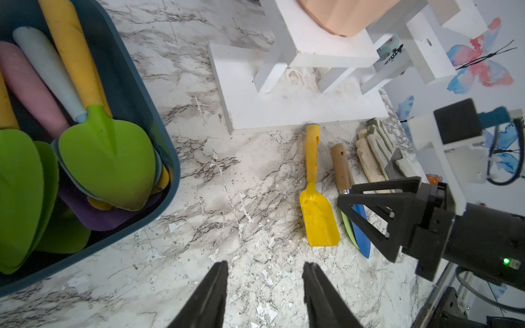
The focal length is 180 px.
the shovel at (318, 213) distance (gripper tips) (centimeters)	20.9
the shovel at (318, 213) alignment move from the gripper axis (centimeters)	right by 8.3 / down by 10.2
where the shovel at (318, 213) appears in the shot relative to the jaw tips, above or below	above
